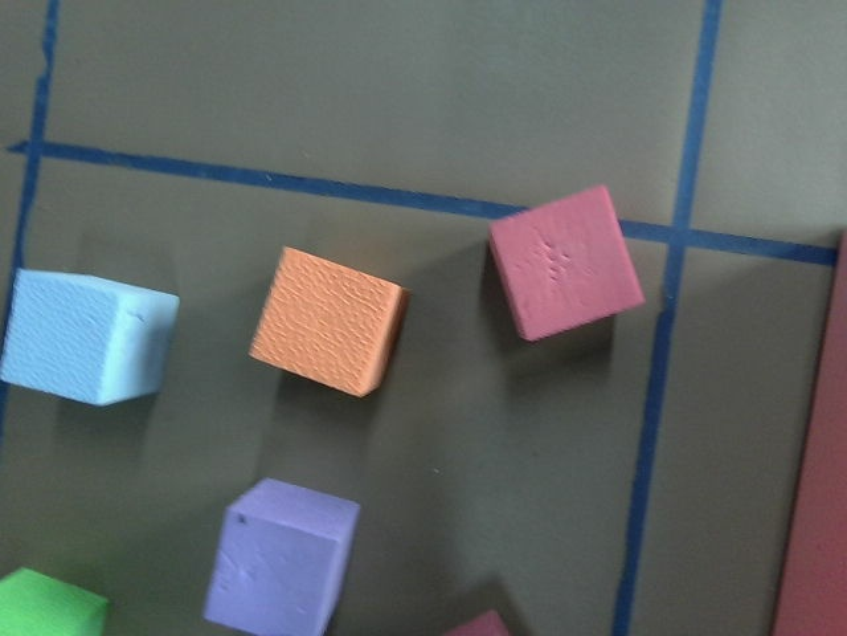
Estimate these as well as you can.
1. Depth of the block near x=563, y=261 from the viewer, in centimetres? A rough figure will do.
Approx. 30 cm
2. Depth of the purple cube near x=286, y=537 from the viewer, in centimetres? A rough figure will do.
Approx. 31 cm
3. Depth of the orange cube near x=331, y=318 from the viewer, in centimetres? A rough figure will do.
Approx. 31 cm
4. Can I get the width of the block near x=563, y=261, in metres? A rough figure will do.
Approx. 0.06 m
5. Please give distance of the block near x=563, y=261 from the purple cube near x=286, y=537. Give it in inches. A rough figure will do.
Approx. 8 in
